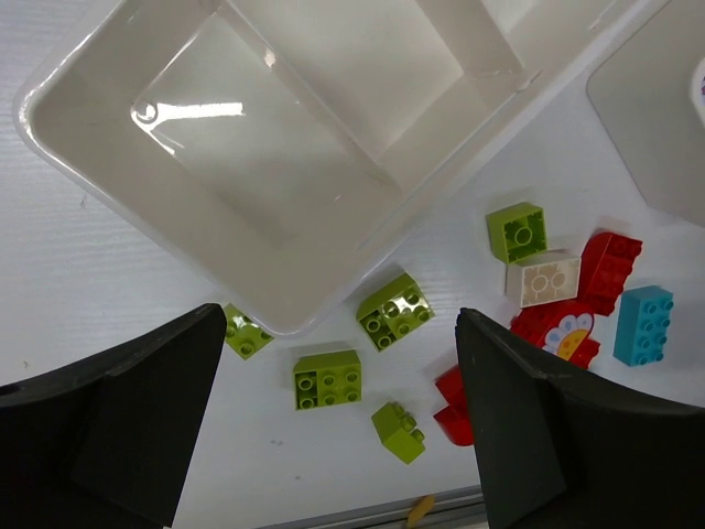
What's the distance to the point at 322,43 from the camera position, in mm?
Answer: Depth: 242 mm.
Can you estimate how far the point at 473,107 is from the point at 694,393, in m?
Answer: Estimated: 0.395 m.
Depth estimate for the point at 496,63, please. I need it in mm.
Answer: It's 227 mm away.
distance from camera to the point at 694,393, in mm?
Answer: 420 mm, roughly.
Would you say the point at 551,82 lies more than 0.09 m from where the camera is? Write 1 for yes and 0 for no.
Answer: 1
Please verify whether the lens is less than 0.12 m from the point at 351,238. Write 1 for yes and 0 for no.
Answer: 0
